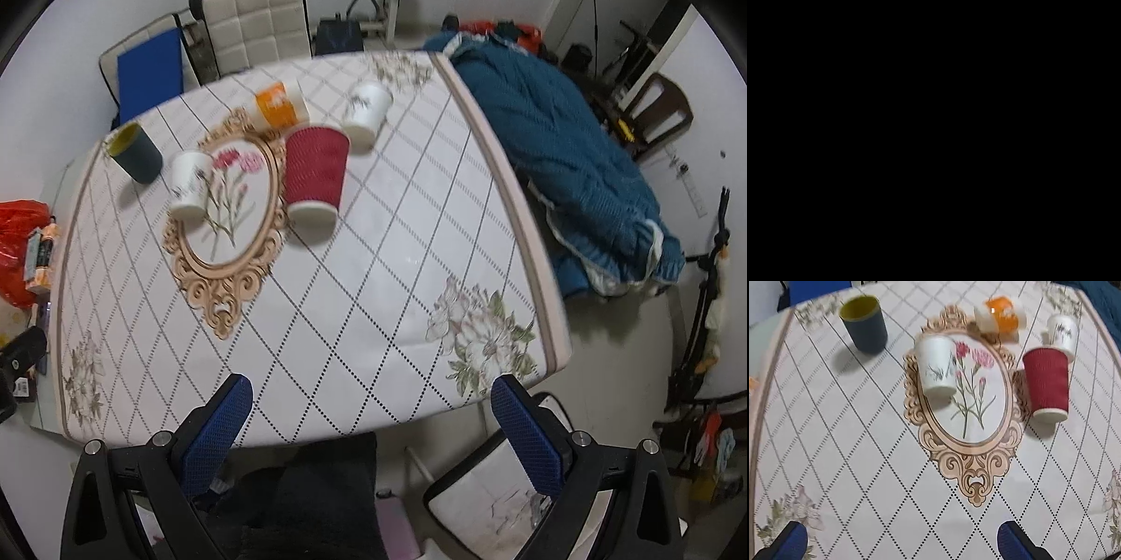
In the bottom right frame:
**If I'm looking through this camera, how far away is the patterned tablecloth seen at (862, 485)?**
approximately 36.4 cm

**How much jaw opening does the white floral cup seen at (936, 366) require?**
approximately 6.0 cm

